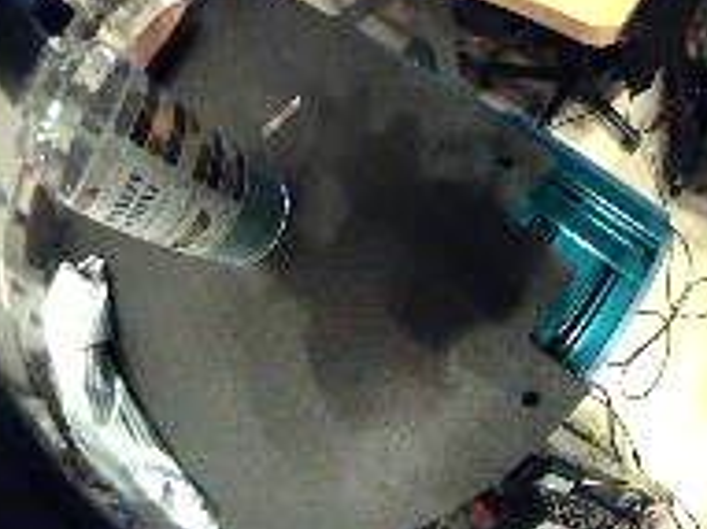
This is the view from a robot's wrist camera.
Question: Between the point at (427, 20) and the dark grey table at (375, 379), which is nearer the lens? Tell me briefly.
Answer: The closer one is the dark grey table at (375, 379).

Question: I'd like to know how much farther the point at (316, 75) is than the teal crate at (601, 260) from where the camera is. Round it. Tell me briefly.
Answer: The gap is 8 centimetres.

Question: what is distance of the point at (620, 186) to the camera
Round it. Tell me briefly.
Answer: About 11 centimetres from the camera.

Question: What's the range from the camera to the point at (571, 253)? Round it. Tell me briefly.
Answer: I'd say 13 centimetres.

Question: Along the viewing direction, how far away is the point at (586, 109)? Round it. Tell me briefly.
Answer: Estimated at 67 centimetres.

